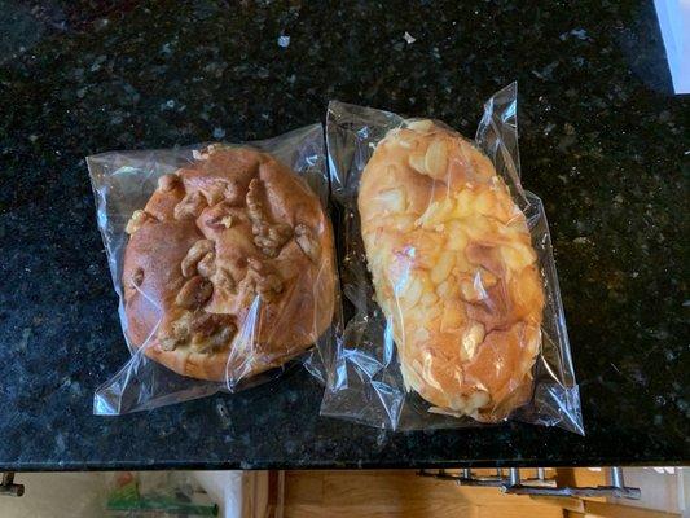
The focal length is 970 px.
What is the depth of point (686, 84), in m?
0.605
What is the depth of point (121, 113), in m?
0.607
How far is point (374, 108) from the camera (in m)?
0.603
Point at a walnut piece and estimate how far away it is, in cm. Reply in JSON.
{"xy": [263, 225], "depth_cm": 51.4}
